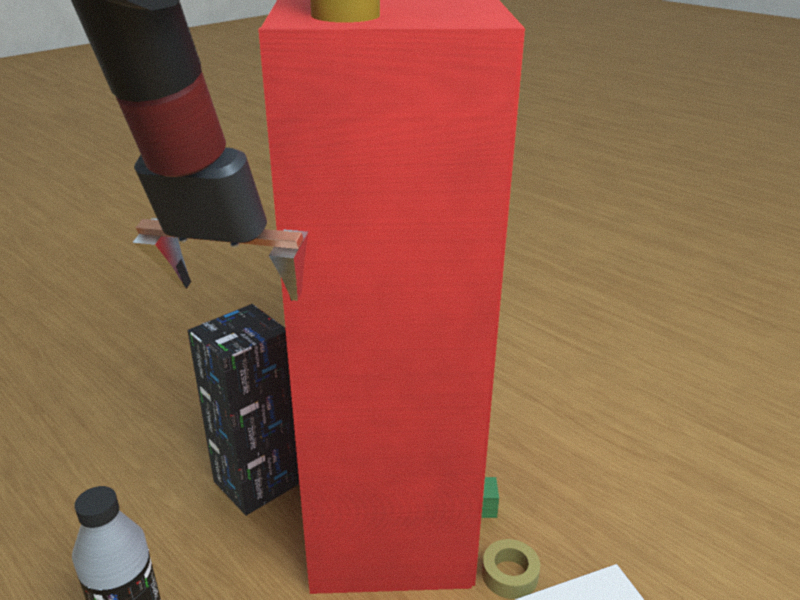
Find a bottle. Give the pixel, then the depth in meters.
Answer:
(111, 551), 0.561 meters

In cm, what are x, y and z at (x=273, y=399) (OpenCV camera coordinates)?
(-12.4, 9.8, 72.2)

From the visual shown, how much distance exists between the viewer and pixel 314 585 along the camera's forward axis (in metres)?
0.678

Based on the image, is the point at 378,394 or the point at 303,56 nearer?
the point at 303,56

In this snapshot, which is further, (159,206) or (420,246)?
(420,246)

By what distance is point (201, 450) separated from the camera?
847 millimetres

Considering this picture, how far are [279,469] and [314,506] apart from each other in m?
0.154

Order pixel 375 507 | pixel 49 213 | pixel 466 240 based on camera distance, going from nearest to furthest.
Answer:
1. pixel 466 240
2. pixel 375 507
3. pixel 49 213

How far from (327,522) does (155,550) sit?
207 mm

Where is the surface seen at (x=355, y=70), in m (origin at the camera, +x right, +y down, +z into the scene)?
(-0.026, -0.136, 0.437)

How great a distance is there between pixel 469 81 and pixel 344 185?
10.2cm

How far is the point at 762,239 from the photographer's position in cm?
131.8

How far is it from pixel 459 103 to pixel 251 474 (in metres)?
0.457

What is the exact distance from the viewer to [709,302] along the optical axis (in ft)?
3.714

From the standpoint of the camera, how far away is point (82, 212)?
4.597ft

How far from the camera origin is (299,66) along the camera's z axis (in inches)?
17.12

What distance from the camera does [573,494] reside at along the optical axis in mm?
792

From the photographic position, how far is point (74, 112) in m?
1.935
